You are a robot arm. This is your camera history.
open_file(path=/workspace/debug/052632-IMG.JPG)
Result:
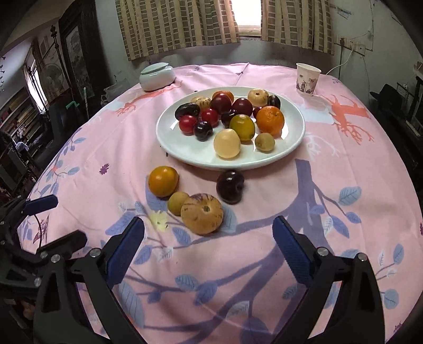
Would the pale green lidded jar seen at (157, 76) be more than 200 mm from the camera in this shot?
Yep.

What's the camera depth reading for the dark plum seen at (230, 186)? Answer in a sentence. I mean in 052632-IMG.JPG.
The range from the camera to the dark plum seen at (230, 186) is 174 mm.

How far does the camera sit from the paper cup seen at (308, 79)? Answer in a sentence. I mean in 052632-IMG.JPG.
The estimated depth of the paper cup seen at (308, 79) from the camera is 313 mm.

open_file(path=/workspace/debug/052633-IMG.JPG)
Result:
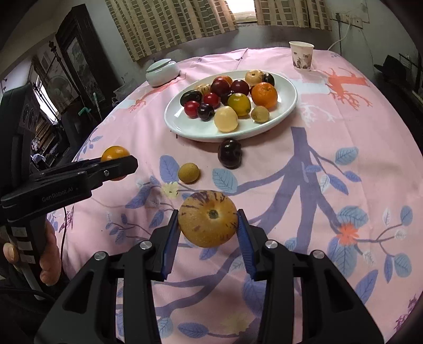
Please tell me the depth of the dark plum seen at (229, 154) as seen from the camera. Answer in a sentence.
The dark plum seen at (229, 154) lies at roughly 199 mm from the camera.

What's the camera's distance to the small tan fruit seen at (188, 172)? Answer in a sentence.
The small tan fruit seen at (188, 172) has a depth from the camera of 206 mm.

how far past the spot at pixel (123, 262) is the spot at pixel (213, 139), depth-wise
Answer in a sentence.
The camera's distance to the spot at pixel (213, 139) is greater than its distance to the spot at pixel (123, 262) by 152 mm.

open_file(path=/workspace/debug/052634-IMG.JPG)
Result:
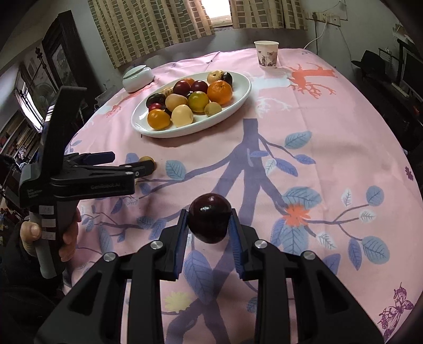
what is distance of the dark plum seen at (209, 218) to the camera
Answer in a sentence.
The dark plum seen at (209, 218) sits 107 mm from the camera.

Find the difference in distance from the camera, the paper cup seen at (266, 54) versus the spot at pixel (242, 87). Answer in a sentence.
From the camera, the paper cup seen at (266, 54) is more distant than the spot at pixel (242, 87) by 53 mm.

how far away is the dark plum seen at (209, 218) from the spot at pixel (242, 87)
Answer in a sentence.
The direct distance between the spot at pixel (242, 87) and the dark plum seen at (209, 218) works out to 280 mm.

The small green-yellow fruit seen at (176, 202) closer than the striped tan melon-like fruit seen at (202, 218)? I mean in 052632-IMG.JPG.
Nope.

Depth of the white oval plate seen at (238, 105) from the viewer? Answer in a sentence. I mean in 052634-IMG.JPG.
Along the camera's viewing axis, the white oval plate seen at (238, 105) is 231 mm out.

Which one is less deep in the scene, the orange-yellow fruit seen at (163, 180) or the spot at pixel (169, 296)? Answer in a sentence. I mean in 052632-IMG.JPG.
Of the orange-yellow fruit seen at (163, 180) and the spot at pixel (169, 296), the camera is closer to the spot at pixel (169, 296).

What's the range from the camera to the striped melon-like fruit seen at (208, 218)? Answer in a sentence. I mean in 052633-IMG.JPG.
The depth of the striped melon-like fruit seen at (208, 218) is 97 mm.

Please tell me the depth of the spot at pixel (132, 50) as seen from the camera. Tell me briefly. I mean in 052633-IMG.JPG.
The depth of the spot at pixel (132, 50) is 984 mm.

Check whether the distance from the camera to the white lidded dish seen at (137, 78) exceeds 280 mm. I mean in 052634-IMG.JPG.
Yep.

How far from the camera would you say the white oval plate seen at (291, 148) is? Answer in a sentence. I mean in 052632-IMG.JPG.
The white oval plate seen at (291, 148) lies at roughly 183 mm from the camera.

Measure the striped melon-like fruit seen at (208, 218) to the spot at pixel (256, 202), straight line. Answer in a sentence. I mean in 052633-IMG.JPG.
A string stretched from the striped melon-like fruit seen at (208, 218) to the spot at pixel (256, 202) would measure 93 mm.

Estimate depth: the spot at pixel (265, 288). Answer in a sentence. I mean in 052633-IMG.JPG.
The spot at pixel (265, 288) is at a depth of 115 mm.

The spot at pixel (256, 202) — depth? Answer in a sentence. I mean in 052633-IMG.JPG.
Looking through the camera, the spot at pixel (256, 202) is about 174 mm away.

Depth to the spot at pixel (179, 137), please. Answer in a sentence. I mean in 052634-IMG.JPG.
Looking through the camera, the spot at pixel (179, 137) is about 262 mm away.

